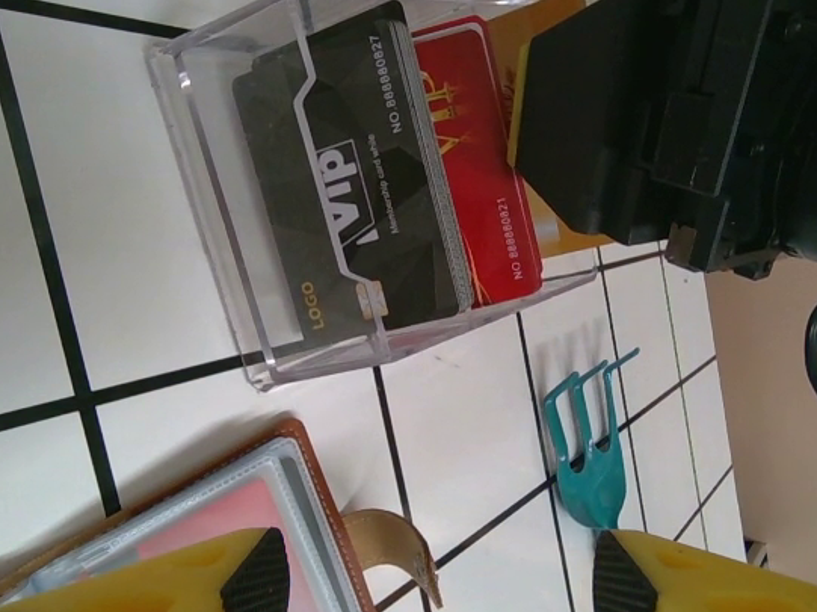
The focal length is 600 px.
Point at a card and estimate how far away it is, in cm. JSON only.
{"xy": [462, 92], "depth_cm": 18.7}
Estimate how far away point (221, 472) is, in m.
0.17
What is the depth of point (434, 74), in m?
0.19
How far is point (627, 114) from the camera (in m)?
0.15
